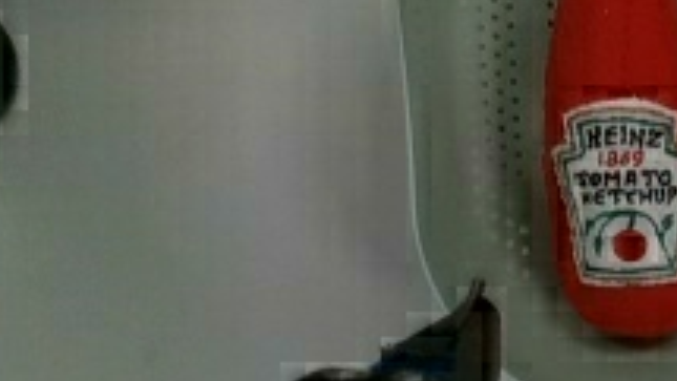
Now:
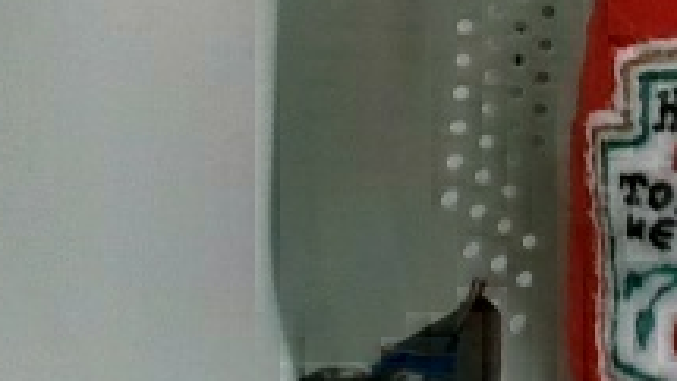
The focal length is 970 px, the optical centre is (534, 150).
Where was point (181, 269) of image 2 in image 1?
[384, 221]
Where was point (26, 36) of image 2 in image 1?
[290, 119]
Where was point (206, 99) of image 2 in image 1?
[381, 136]
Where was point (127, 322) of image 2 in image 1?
[364, 250]
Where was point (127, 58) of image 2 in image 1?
[340, 122]
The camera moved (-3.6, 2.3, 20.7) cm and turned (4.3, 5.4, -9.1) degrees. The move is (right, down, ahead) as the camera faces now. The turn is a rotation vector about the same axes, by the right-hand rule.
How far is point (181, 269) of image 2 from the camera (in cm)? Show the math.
Match in image 1: (384, 221)
Lens distortion: small
Without the rotation = (384, 221) rotated by (-4.3, -5.4, 9.1) degrees = (272, 264)
Parallax in x = 272 − 181 = 91 px
Pixels from centre = 272 − 534 = -262 px
Depth = (focal length × move right − pixels from centre × move ahead) / parallax = (970 × (-3.6) − (-262) × 20.7) / 91 = (-3492 − (-5423.4)) / 91 = 1931.4 / 91 = 21.2 cm
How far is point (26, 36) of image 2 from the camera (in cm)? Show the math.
Match in image 1: (290, 119)
Lens distortion: small
Without the rotation = (290, 119) rotated by (-4.3, -5.4, 9.1) degrees = (193, 145)
Parallax in x = 193 − 26 = 167 px
Pixels from centre = 193 − 534 = -341 px
Depth = (focal length × move right − pixels from centre × move ahead) / parallax = (970 × (-3.6) − (-341) × 20.7) / 167 = (-3492 − (-7058.7)) / 167 = 3566.7 / 167 = 21.4 cm
